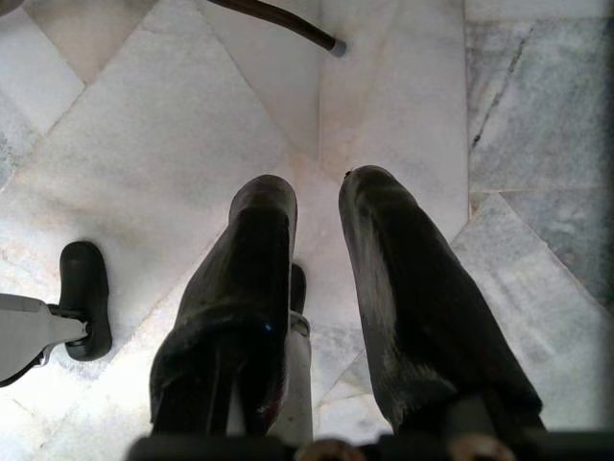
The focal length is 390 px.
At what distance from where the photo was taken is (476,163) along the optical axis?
662 millimetres

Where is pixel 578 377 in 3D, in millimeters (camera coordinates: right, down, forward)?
(475, 269, 666)

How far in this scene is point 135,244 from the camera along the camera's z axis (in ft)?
2.113

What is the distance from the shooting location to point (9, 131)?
644mm

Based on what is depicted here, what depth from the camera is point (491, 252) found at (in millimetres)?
660

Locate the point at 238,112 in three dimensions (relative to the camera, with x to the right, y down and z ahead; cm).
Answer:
(-11.7, -19.0, 64.9)

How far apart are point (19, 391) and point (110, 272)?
0.257 meters

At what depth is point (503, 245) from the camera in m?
0.660

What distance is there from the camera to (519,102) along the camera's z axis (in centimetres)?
66.8

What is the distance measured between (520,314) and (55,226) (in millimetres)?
813

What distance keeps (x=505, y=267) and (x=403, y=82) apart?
366 millimetres

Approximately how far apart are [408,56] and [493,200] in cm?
29.0

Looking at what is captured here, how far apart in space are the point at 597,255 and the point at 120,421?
873 mm

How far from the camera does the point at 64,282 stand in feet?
1.989

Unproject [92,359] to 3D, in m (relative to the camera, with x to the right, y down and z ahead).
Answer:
(-0.351, 0.221, 0.620)

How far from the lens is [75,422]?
0.651 m

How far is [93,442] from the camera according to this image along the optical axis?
0.653 meters

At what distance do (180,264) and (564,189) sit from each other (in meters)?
0.675
